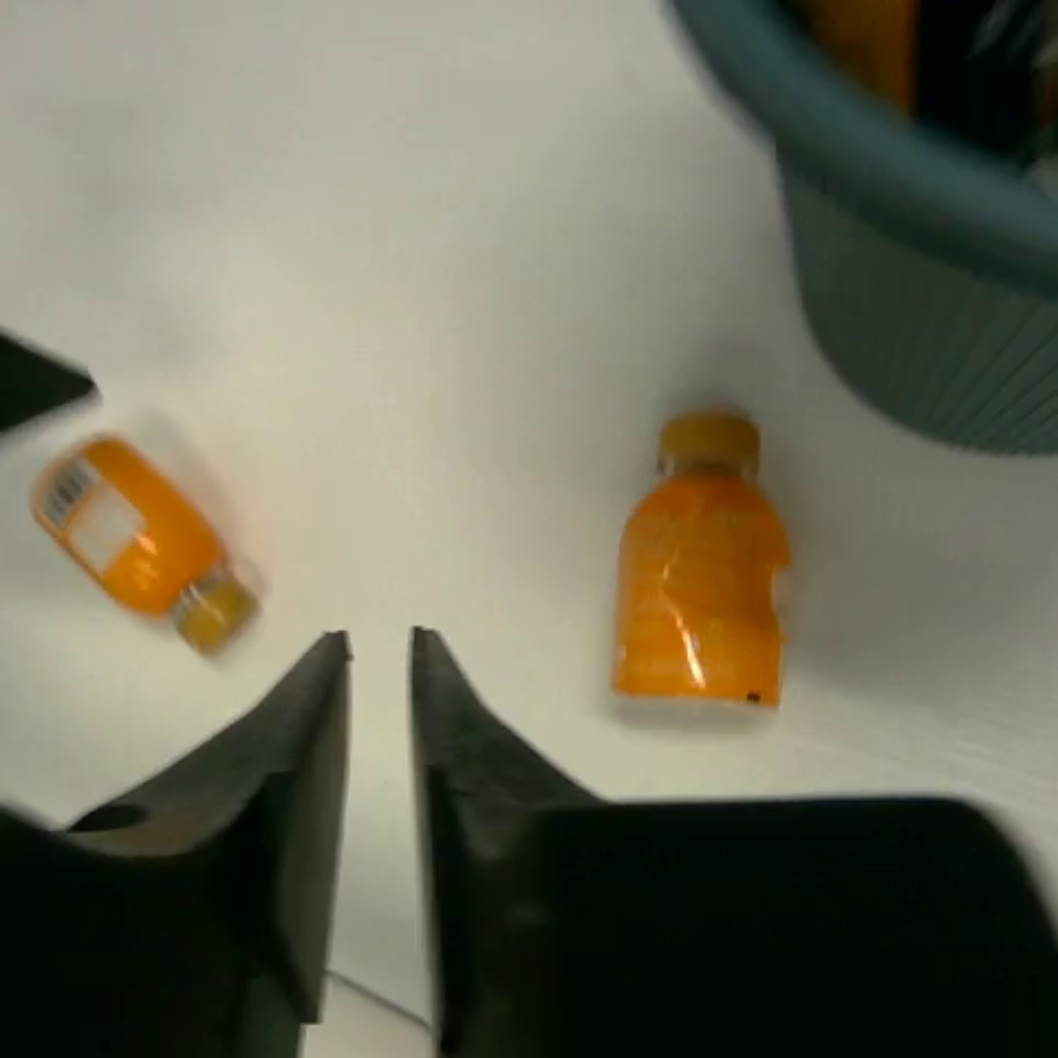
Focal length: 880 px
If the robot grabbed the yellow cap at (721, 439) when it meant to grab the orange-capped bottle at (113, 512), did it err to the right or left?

Right

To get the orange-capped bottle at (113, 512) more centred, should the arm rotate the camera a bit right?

No

